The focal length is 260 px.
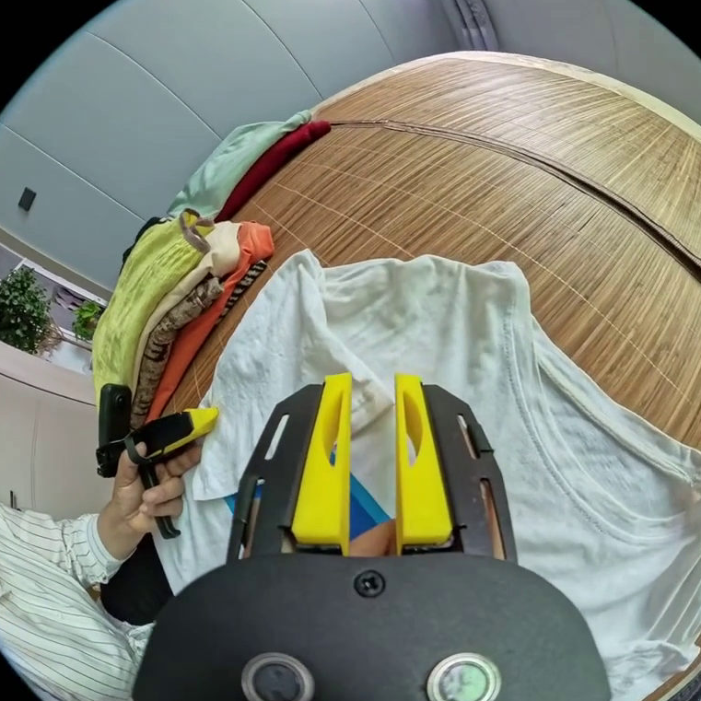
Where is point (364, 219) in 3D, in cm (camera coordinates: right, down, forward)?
(1.3, -15.4, 28.4)

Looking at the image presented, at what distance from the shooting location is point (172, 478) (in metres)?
0.248

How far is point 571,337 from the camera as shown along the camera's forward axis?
143 mm

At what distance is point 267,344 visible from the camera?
24.4 cm

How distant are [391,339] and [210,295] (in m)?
0.248

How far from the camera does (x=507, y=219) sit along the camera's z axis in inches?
7.90

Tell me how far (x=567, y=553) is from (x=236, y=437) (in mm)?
293

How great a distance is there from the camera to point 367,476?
177 mm

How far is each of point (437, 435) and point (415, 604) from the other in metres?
0.054

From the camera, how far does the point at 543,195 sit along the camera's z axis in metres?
0.192

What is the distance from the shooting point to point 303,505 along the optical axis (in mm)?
62

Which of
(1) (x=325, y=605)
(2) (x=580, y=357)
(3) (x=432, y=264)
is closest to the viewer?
(1) (x=325, y=605)

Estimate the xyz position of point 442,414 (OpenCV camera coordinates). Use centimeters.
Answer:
(3.3, 2.3, 8.7)

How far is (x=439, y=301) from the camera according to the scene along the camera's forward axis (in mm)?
193

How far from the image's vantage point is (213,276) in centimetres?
32.2

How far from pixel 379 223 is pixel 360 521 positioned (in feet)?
0.952

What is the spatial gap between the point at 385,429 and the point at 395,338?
72 millimetres

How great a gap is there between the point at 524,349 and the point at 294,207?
38.5 cm

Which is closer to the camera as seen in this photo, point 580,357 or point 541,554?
point 541,554

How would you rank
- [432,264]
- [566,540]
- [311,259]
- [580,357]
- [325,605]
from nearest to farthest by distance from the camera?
[325,605], [566,540], [580,357], [432,264], [311,259]

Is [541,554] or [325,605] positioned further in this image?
[541,554]

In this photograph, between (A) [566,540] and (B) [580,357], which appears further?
(B) [580,357]

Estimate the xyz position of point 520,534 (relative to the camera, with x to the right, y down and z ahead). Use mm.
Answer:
(107, 113, 111)
